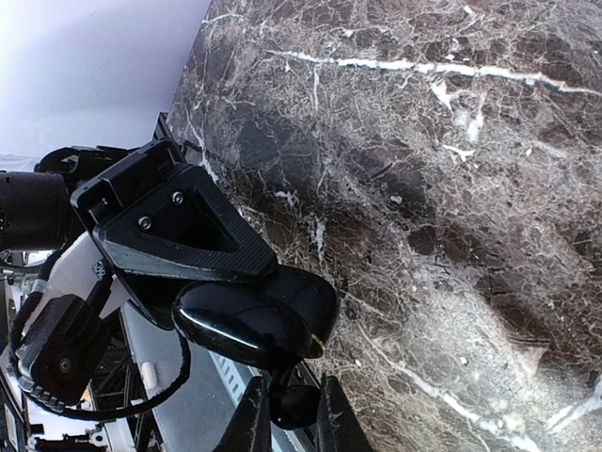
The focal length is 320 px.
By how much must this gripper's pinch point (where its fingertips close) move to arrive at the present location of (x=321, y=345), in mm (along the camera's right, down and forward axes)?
(10, -11, 13)

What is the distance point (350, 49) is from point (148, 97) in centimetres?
45.9

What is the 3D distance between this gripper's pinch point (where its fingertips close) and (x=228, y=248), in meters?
0.070

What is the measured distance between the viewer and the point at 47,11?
336 mm

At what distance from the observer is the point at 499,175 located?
0.430 ft

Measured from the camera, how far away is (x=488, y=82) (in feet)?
0.436

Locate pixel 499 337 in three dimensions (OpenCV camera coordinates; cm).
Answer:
(9.9, 5.3, 12.6)

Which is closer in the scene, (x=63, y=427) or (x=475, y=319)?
(x=475, y=319)

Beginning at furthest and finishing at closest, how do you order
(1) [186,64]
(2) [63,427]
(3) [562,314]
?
1. (2) [63,427]
2. (1) [186,64]
3. (3) [562,314]

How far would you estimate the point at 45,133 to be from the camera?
0.464 metres

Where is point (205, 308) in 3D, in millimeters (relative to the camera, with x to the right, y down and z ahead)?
(-29, 27, 102)

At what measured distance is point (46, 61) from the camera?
388mm

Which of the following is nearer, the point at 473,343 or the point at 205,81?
the point at 473,343

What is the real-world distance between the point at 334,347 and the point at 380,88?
0.173m

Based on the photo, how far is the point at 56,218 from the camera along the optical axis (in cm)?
17.6

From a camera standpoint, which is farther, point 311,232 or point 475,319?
point 311,232

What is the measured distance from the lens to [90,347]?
0.424 feet

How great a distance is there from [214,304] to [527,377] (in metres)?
0.143

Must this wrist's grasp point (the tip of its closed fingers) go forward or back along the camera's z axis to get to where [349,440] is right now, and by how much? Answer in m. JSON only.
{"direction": "back", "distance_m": 0.034}

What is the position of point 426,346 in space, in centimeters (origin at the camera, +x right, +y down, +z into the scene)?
(7.3, 6.4, 15.7)

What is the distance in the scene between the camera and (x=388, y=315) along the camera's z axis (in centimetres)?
17.8

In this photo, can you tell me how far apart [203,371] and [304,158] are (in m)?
0.283

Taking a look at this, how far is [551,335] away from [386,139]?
0.461ft

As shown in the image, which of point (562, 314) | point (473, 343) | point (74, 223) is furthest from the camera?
point (74, 223)

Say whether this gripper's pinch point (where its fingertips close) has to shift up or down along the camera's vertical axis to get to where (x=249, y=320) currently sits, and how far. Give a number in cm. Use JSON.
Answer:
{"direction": "up", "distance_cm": 2.3}

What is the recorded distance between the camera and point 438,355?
0.493ft

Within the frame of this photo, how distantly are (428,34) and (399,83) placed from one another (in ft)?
0.122
